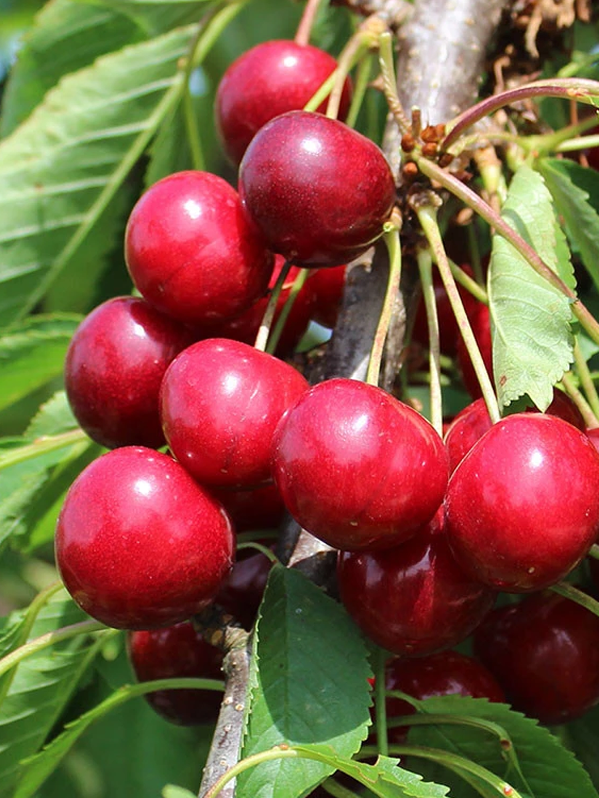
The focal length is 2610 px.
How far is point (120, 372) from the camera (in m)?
0.40
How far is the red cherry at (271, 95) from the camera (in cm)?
44.0
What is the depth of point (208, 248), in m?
0.40
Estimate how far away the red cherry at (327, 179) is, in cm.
39.1
